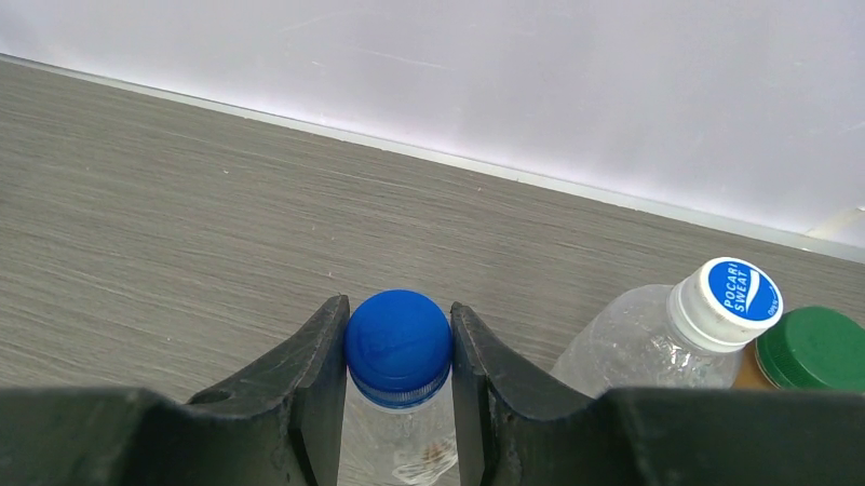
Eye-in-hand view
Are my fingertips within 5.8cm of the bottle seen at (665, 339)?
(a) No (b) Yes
a

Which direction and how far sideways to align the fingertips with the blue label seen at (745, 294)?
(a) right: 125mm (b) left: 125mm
a

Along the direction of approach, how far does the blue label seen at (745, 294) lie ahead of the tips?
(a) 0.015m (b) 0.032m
a

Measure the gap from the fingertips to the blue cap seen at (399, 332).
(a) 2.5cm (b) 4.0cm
a

